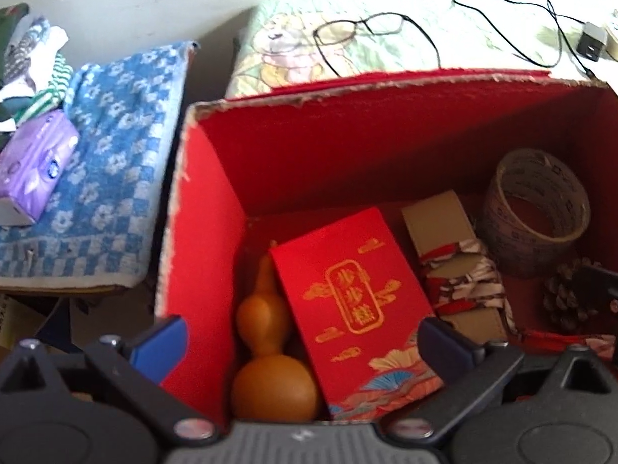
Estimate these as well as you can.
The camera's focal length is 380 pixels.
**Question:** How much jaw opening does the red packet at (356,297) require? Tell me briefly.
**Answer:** Close to 0.079 meters.

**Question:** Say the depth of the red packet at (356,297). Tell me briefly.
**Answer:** I'd say 0.229 meters.

